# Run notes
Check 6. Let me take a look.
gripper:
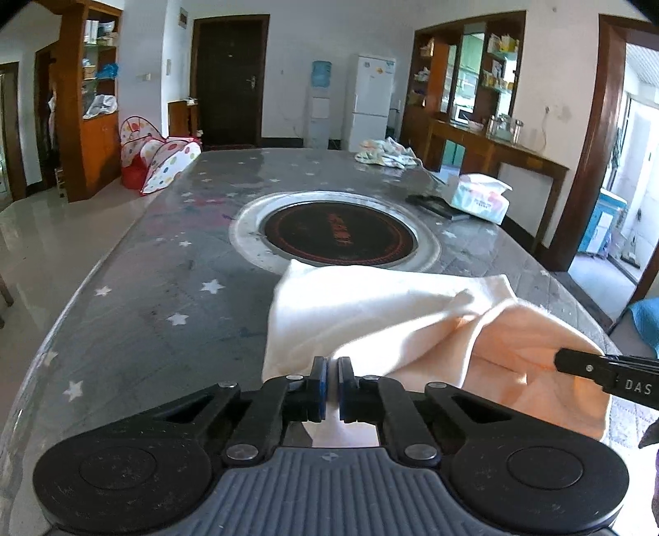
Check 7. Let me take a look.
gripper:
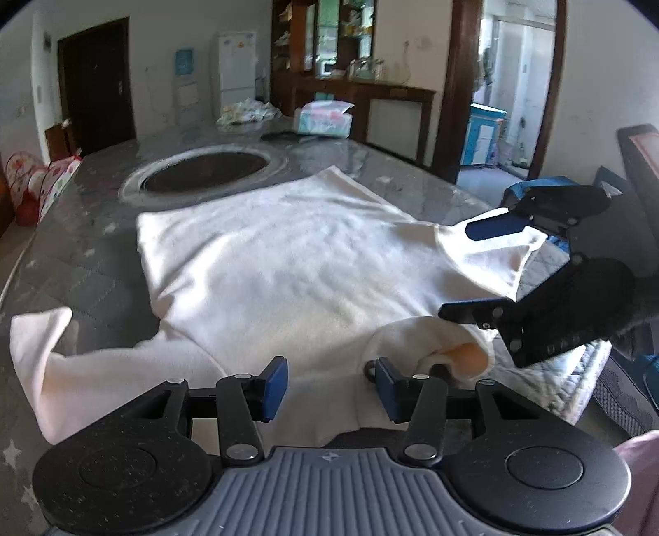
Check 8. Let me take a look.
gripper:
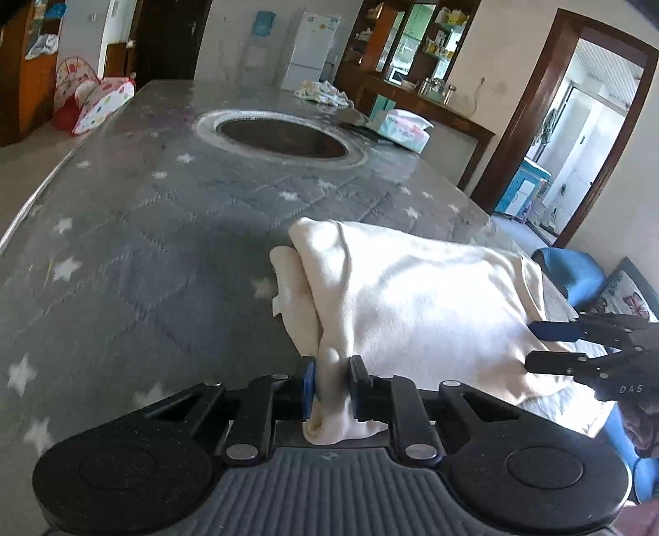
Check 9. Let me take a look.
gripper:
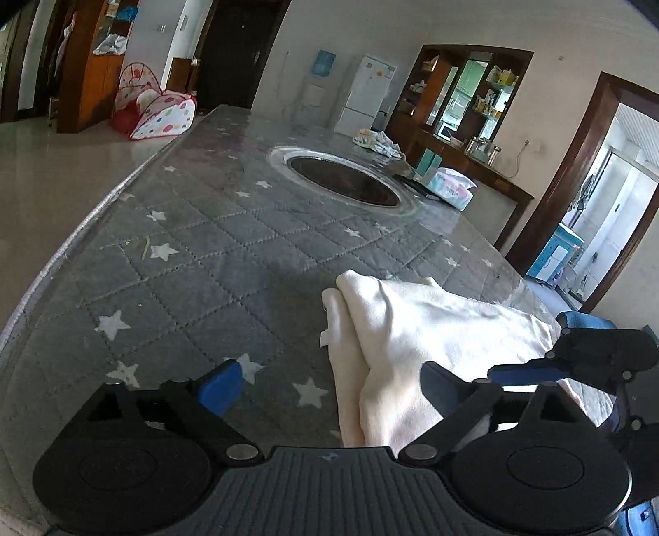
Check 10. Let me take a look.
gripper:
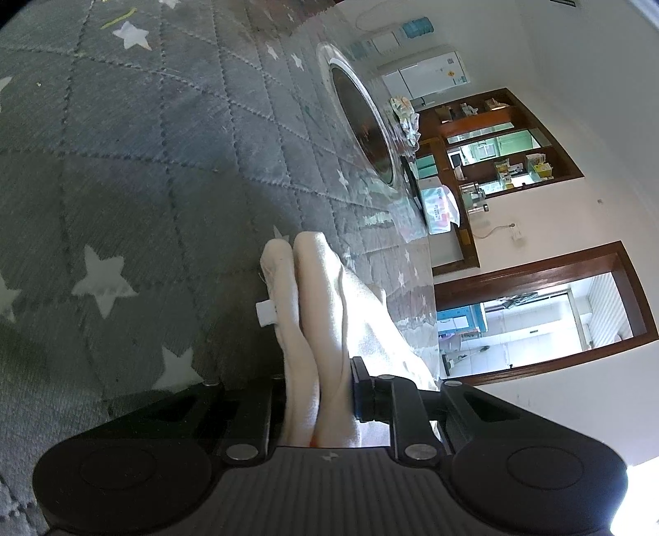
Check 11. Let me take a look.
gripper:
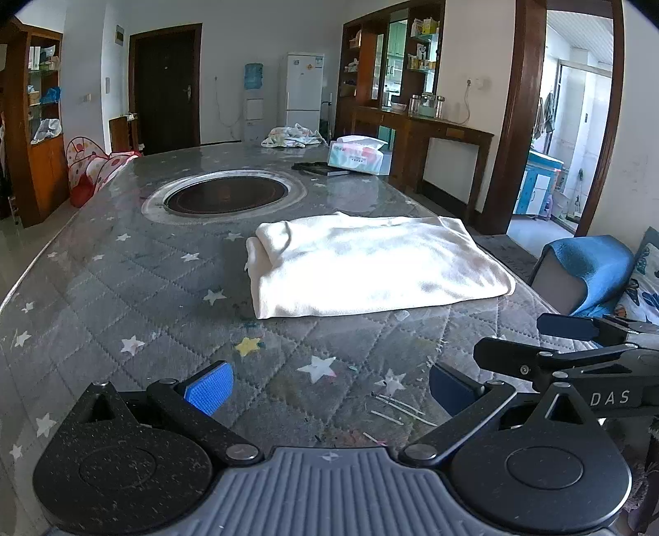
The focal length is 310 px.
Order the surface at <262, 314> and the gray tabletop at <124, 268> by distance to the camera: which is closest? That's the surface at <262, 314>.
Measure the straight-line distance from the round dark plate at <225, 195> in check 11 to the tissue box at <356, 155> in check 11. Roughly 0.30 m in a straight line.
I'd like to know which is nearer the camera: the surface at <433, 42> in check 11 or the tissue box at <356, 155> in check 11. It's the tissue box at <356, 155> in check 11.
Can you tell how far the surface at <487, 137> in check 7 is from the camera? 2.54 m from the camera.
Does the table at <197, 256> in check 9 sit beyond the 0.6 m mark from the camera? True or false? false
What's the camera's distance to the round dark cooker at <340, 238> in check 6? 0.43 m from the camera.
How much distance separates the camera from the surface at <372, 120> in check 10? Somewhere near 0.53 m.
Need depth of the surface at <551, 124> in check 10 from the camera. Looks like 2.50 m.
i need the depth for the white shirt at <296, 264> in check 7 0.26 m or so.
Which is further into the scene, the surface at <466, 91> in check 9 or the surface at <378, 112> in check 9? The surface at <378, 112> in check 9 is further.
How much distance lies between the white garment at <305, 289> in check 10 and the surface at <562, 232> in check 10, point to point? Straight line: 2.61 m.
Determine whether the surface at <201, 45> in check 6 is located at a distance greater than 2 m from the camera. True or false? true
